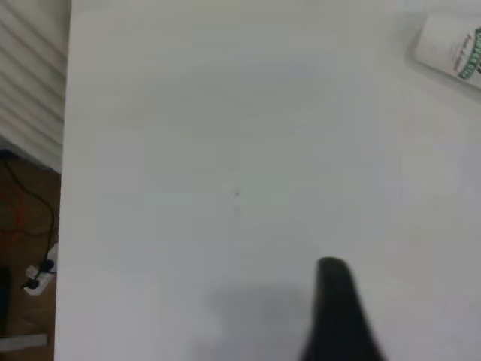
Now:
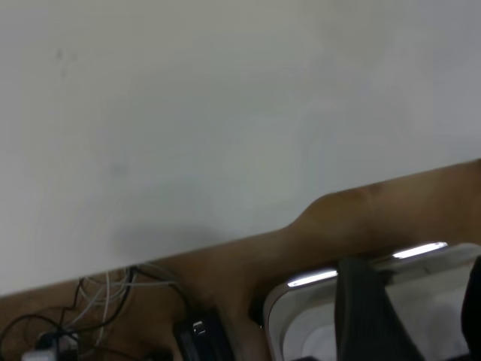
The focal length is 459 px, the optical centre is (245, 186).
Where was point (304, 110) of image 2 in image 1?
[470, 280]
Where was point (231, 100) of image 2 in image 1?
[392, 258]
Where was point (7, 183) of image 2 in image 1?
[175, 305]
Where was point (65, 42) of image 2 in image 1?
[244, 186]
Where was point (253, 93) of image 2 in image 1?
[416, 255]
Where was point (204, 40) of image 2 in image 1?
[370, 197]
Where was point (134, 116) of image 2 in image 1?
[294, 260]
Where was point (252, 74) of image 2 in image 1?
[416, 236]
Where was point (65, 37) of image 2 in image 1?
[245, 182]
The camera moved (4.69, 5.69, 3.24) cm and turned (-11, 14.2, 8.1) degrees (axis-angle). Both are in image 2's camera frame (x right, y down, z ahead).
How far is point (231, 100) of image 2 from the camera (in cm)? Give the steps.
In image 1: (392, 258)
Lens distortion: small
Corrected for the turn = (392, 258) rotated by (11, -14.2, -8.1) degrees = (275, 155)
Parallax in y = 155 - 100 = 55 px
Pixels from centre = 155 - 186 = -31 px
Depth = (focal length * move down - pixels from centre * move ahead) / parallax = (459 * 5.69 - (-31) * 3.24) / 55 = (2611.71 - (-100.44)) / 55 = 2712.15 / 55 = 49.3 cm
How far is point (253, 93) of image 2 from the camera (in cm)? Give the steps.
In image 1: (416, 255)
Lens distortion: small
Corrected for the turn = (416, 255) rotated by (11, -14.2, -8.1) degrees = (296, 149)
Parallax in y = 149 - 93 = 56 px
Pixels from centre = 149 - 186 = -37 px
Depth = (focal length * move down - pixels from centre * move ahead) / parallax = (459 * 5.69 - (-37) * 3.24) / 56 = (2611.71 - (-119.88)) / 56 = 2731.59 / 56 = 48.8 cm
